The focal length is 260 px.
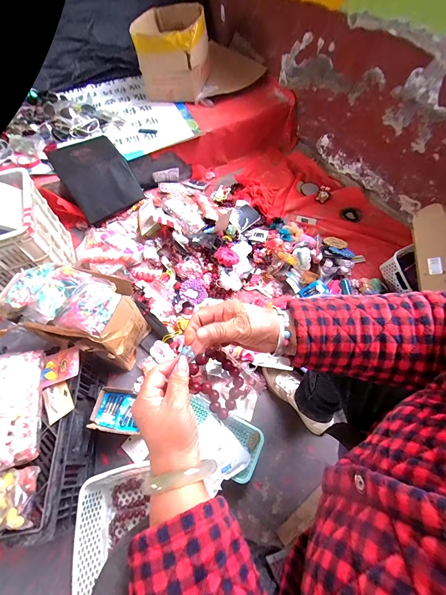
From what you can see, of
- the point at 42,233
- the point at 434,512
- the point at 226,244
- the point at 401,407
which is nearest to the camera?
the point at 434,512

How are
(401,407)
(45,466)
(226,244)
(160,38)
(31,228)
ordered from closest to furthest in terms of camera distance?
(401,407)
(45,466)
(31,228)
(226,244)
(160,38)

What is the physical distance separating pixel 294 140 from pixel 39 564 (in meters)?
2.126

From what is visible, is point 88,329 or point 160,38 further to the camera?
point 160,38

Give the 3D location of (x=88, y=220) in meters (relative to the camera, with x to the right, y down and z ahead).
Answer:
(-0.618, -0.353, 1.180)

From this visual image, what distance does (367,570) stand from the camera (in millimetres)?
168

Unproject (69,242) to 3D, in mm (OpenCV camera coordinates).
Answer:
(-675, -240, 1129)

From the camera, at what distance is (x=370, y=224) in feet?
3.818

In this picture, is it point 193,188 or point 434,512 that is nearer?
point 434,512

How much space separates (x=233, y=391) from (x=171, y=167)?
1284 millimetres

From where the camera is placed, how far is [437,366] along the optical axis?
0.965 feet

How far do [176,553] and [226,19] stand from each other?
254.3 cm

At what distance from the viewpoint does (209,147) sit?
1373 millimetres

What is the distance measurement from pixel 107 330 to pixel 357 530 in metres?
0.593

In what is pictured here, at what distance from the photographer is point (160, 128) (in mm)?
1329

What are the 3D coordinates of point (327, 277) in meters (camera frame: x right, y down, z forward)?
(0.386, -0.072, 0.949)

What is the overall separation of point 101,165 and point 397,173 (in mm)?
1351

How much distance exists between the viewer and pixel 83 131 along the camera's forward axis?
4.165ft

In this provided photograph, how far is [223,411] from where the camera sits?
32.6 cm

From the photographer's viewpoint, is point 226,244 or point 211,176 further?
point 211,176

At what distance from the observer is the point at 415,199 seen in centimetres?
106.9

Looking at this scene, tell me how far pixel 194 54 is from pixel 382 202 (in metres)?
1.202

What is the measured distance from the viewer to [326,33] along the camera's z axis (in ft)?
3.897
